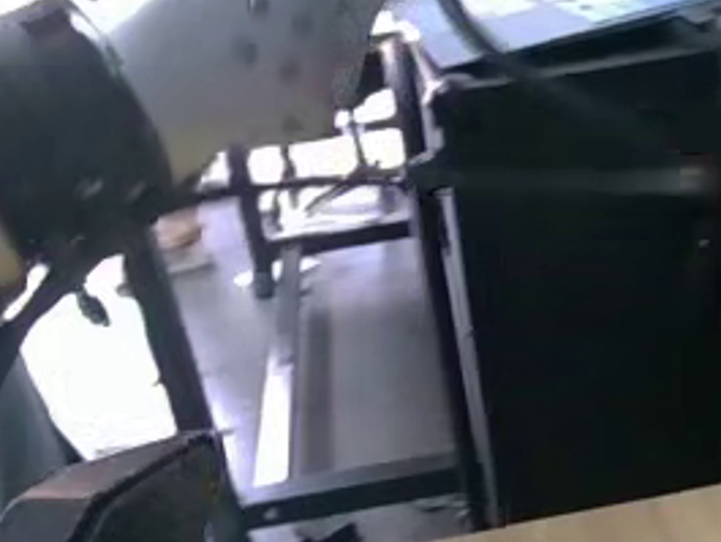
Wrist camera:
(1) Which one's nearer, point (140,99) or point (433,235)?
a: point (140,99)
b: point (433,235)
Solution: a
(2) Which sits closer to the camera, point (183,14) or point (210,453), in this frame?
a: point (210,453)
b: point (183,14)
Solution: a
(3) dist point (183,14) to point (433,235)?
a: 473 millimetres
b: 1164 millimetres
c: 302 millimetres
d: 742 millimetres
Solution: d
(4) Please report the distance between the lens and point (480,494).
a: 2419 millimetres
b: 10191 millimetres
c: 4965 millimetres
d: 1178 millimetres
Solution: d
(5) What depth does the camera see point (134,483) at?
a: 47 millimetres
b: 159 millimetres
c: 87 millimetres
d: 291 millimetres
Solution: c
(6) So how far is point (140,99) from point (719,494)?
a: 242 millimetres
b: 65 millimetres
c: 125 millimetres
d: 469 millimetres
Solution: d
